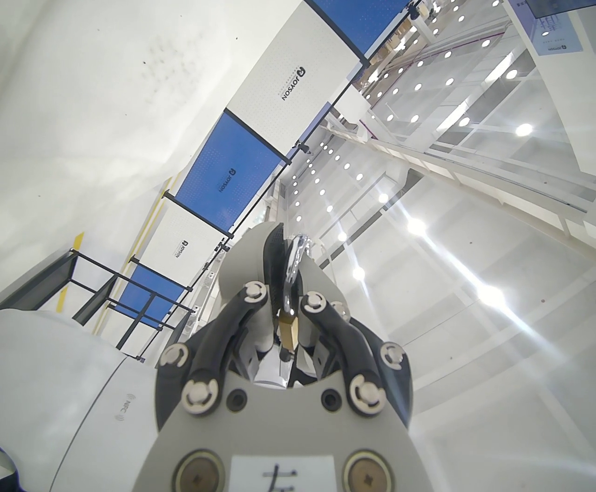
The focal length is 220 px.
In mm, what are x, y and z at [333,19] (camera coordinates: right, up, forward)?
(468, 2443, 2248)

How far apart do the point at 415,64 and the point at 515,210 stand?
8.464 meters

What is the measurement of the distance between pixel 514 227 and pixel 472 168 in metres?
1.893

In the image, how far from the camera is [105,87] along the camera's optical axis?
15.7 centimetres

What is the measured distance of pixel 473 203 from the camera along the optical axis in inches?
256.27

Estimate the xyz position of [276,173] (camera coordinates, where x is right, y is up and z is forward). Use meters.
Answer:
(-0.187, 1.072, 3.268)

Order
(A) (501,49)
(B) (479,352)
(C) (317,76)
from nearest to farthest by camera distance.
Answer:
(C) (317,76), (B) (479,352), (A) (501,49)

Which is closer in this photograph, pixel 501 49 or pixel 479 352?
pixel 479 352

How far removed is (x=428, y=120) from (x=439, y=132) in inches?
27.05

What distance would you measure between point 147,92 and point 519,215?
24.052ft

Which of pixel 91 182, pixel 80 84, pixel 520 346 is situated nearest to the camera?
pixel 80 84

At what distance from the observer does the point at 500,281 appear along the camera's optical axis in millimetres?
5409

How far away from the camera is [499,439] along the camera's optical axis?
437.1 centimetres

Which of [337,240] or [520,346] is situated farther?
[337,240]

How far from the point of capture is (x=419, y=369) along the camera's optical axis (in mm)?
6370

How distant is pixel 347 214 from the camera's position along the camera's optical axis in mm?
9590

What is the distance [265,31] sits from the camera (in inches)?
15.12

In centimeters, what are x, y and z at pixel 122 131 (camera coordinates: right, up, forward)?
(-17.1, 11.8, 21.8)

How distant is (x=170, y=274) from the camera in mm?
4635

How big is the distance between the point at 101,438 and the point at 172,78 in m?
0.465

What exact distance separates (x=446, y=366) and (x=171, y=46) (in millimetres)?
7946

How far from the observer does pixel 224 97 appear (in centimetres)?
47.0
